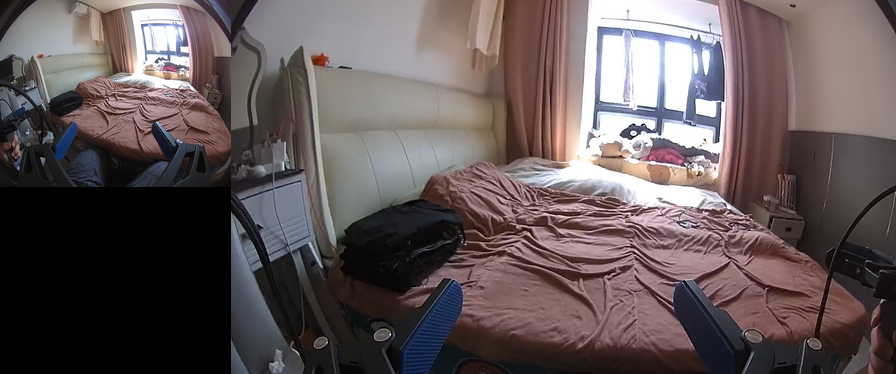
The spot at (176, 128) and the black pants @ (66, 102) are 74.2 centimetres apart.
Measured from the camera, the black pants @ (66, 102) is 62.4 centimetres away.
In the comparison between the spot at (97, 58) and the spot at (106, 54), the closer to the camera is the spot at (97, 58).
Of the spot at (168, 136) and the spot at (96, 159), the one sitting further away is the spot at (96, 159).
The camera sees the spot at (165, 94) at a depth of 73.7 centimetres.
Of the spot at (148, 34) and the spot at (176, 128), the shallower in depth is the spot at (176, 128).
